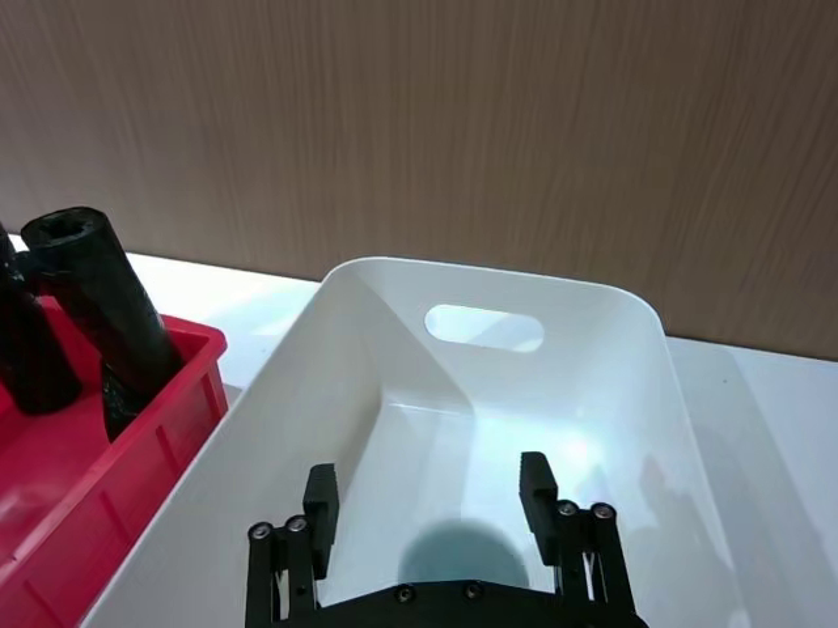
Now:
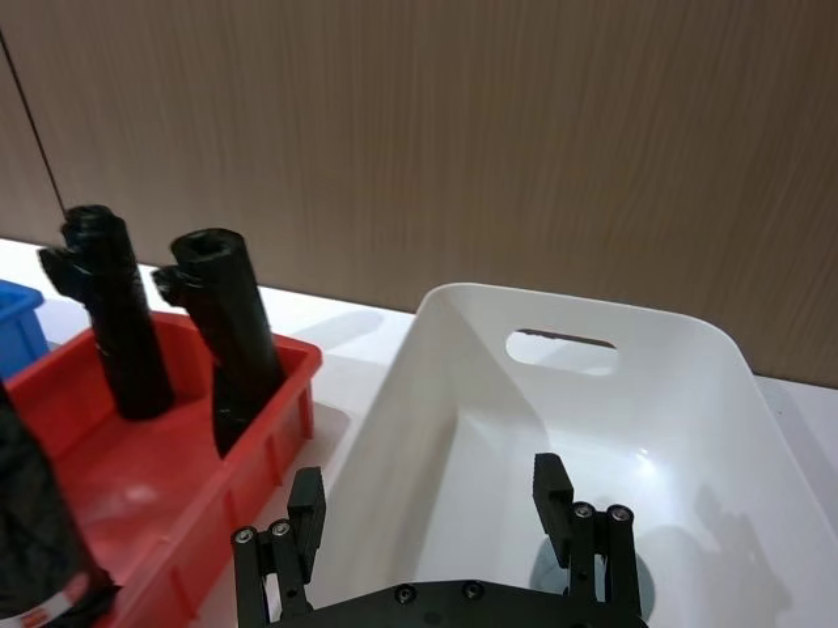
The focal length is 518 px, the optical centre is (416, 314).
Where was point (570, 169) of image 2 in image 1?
[500, 127]
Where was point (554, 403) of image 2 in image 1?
[481, 381]
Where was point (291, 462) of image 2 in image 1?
[196, 452]
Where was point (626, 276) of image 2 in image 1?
[566, 242]
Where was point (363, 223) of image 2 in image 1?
[289, 191]
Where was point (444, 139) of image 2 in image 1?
[364, 97]
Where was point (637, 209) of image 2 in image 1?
[573, 169]
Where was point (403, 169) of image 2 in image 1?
[325, 132]
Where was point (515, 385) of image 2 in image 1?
[439, 363]
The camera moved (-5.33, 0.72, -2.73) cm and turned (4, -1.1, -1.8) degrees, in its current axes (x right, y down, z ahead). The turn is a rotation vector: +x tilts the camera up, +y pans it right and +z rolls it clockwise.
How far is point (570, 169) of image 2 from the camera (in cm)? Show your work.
Match in image 1: (500, 127)
Lens distortion: small
Without the rotation = (500, 127) rotated by (-4, 1.1, 1.8) degrees = (513, 169)
Parallax in x = 513 - 570 = -57 px
Pixels from centre = 513 - 416 = 97 px
Depth = (focal length * move right - pixels from centre * move ahead) / parallax = (518 * (-5.33) - 97 * (-2.73)) / (-57) = (-2760.94 - (-264.81)) / (-57) = -2496.13 / (-57) = 43.8 cm
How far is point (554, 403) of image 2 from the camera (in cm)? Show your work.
Match in image 1: (481, 381)
Lens distortion: small
Without the rotation = (481, 381) rotated by (-4, 1.1, 1.8) degrees = (489, 421)
Parallax in x = 489 - 554 = -65 px
Pixels from centre = 489 - 416 = 73 px
Depth = (focal length * move right - pixels from centre * move ahead) / parallax = (518 * (-5.33) - 73 * (-2.73)) / (-65) = (-2760.94 - (-199.29)) / (-65) = -2561.65 / (-65) = 39.4 cm
